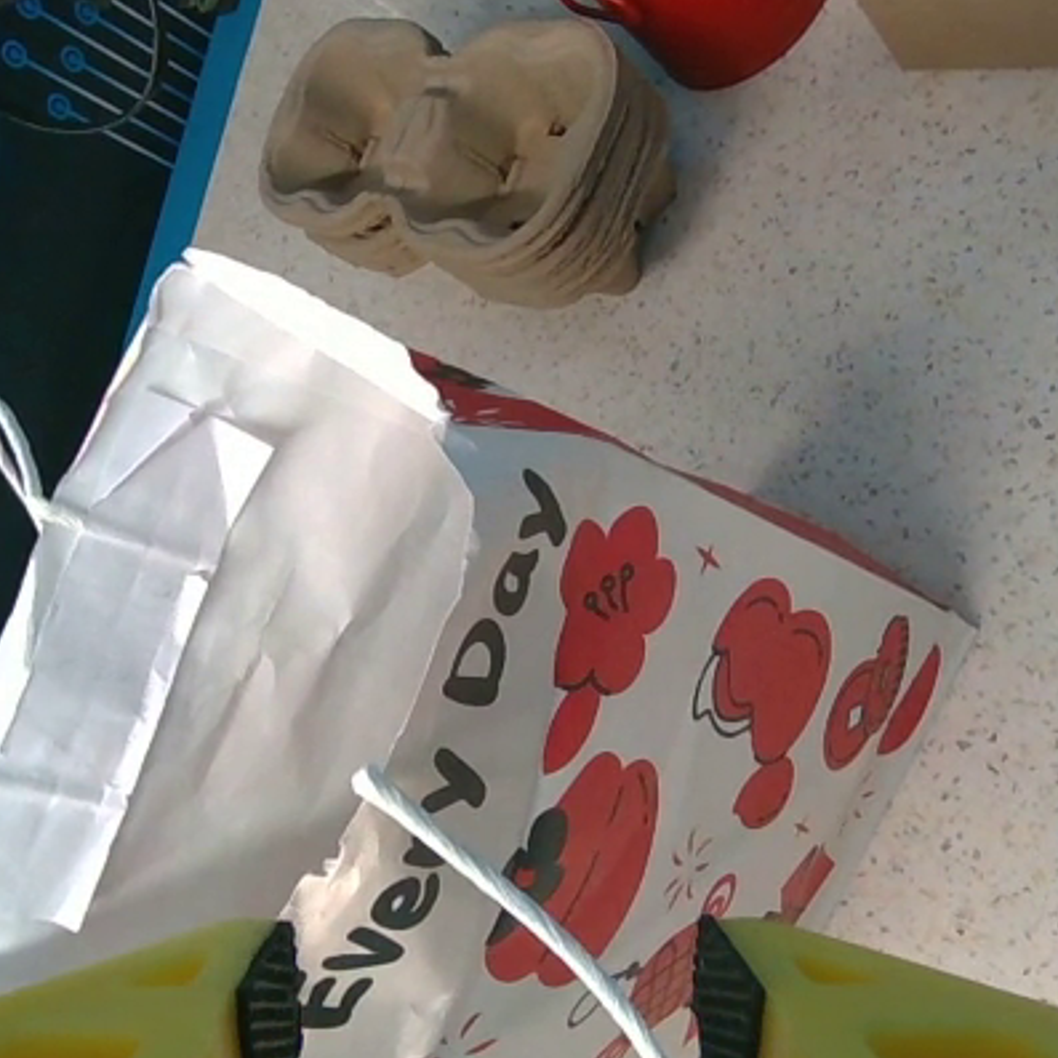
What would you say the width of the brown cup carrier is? approximately 10.7 centimeters
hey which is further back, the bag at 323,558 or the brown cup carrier the brown cup carrier
